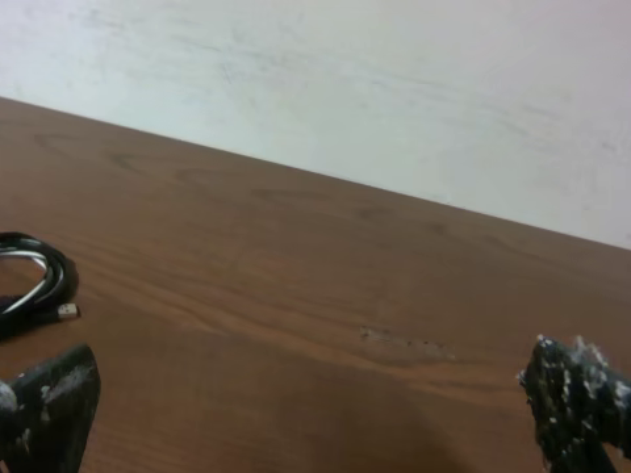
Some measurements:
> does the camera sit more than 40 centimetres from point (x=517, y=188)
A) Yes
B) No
A) Yes
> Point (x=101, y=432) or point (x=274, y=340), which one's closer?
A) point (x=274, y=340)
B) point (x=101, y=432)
B) point (x=101, y=432)
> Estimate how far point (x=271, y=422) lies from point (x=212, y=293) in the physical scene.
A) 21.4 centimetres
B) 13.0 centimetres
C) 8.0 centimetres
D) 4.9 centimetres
B) 13.0 centimetres
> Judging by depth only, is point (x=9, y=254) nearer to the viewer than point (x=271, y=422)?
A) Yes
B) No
B) No
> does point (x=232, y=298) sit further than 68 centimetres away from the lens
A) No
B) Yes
A) No
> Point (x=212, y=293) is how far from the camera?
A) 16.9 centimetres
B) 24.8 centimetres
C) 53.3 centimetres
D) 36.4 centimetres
D) 36.4 centimetres
